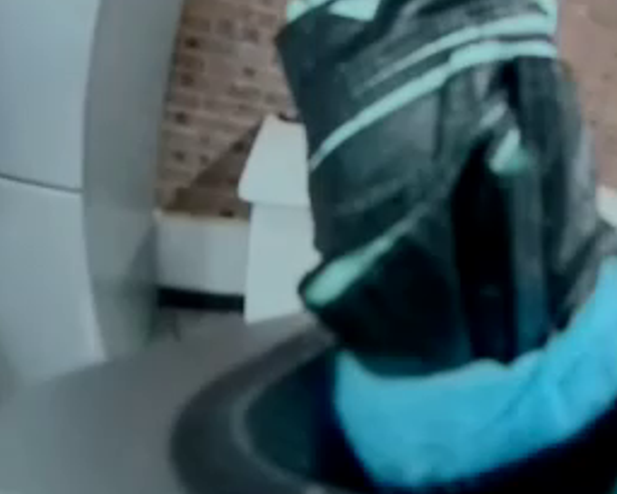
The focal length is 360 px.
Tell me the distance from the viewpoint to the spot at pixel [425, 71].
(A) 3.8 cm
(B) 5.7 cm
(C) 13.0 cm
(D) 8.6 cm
(B)
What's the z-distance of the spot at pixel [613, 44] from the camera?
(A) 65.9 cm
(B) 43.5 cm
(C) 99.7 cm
(C)
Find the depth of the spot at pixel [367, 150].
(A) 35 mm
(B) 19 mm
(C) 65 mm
(C)
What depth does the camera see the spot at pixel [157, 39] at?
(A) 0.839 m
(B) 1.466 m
(A)
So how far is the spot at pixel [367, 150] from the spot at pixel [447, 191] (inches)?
0.6 in
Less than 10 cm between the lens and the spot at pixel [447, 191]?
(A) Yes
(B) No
(A)
